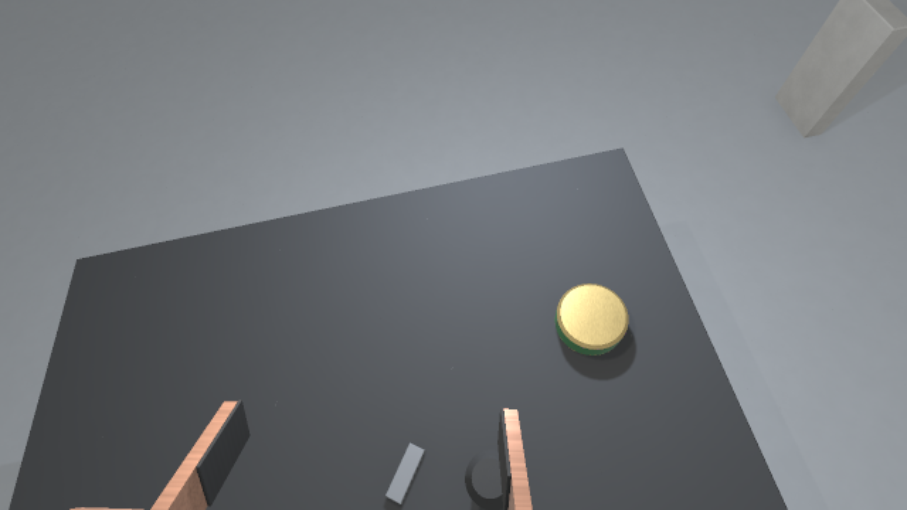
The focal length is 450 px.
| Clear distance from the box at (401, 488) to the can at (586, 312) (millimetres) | 212 mm |
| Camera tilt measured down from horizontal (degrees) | 62° |
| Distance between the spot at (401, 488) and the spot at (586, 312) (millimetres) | 295 mm |
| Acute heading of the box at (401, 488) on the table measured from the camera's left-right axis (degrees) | 65° |
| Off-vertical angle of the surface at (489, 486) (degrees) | 90° |
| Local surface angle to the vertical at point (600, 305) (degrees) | 90° |
